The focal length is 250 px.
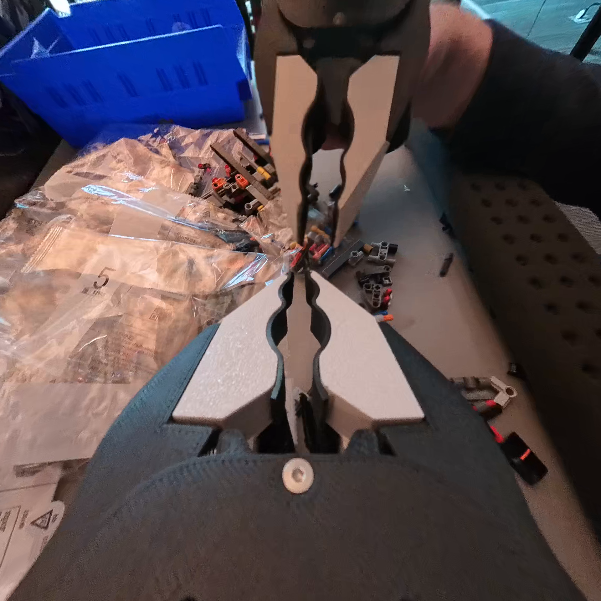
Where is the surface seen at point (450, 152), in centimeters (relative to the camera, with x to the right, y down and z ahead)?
(16.1, -15.9, 27.1)

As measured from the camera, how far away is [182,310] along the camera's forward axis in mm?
199

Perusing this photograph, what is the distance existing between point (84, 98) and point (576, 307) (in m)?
0.56

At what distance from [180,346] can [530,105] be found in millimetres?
352

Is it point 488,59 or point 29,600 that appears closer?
point 29,600

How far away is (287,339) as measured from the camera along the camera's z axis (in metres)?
0.21

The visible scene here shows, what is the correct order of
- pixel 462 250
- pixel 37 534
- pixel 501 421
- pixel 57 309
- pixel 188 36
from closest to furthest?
pixel 37 534, pixel 501 421, pixel 57 309, pixel 462 250, pixel 188 36

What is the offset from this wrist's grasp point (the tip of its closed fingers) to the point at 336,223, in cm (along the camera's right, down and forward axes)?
(2.1, -3.2, 0.2)

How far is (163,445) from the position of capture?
0.06 meters

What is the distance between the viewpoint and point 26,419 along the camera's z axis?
13.6 cm

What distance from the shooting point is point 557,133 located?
0.733 feet

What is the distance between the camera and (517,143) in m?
0.23

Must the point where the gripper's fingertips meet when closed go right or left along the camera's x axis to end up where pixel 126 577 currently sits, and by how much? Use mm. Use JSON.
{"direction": "left", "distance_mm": 26}

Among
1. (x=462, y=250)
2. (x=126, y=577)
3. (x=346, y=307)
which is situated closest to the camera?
(x=126, y=577)

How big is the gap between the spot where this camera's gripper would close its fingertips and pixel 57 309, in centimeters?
19.6

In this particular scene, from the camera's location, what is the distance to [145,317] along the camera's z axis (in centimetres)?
19.4

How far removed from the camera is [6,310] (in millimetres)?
194

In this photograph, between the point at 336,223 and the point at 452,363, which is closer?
the point at 336,223

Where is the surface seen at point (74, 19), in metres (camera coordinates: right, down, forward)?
(-0.354, -0.439, 0.395)

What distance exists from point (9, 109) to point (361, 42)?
0.47 m

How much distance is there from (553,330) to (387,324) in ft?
0.52

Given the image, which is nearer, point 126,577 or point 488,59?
point 126,577

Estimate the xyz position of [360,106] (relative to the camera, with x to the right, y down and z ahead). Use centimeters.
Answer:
(3.3, -10.6, 13.8)

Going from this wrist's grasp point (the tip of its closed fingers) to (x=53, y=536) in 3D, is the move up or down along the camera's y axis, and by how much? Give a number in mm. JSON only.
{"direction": "down", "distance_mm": 58}

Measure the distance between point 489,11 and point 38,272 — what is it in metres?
3.68

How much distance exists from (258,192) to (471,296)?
22.3cm

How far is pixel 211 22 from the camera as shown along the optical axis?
0.41 metres
